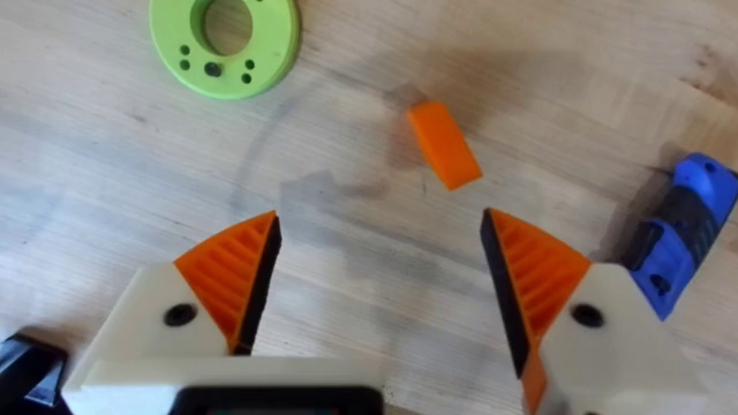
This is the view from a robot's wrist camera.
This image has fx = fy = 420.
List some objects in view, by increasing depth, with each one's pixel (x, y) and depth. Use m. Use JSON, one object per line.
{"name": "orange rectangular block", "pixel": [443, 144], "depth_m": 0.221}
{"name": "green round disc", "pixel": [180, 40], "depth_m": 0.257}
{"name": "black plastic part", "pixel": [212, 69], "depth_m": 0.260}
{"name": "black plastic part", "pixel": [683, 209], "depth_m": 0.286}
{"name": "blue utility knife", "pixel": [667, 249], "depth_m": 0.289}
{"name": "black plastic part", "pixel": [647, 235], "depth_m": 0.297}
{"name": "black plastic part", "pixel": [31, 370], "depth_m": 0.317}

